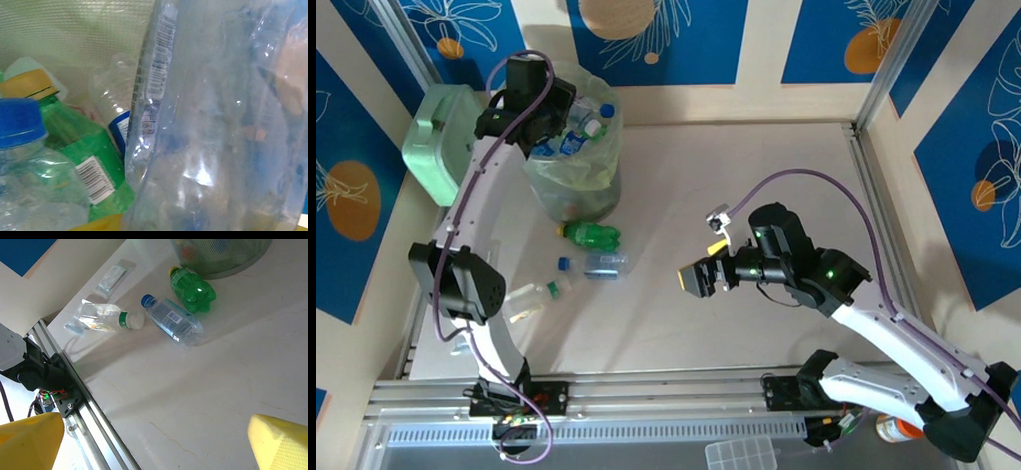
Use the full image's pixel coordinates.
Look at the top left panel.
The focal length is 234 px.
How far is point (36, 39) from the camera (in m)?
0.197
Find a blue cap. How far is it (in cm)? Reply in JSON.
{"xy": [15, 122], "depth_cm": 10.2}
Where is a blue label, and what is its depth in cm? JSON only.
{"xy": [119, 123], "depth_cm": 16.8}
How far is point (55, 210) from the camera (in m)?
0.135
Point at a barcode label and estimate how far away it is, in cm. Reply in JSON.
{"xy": [96, 180], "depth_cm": 15.3}
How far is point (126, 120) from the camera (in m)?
0.167
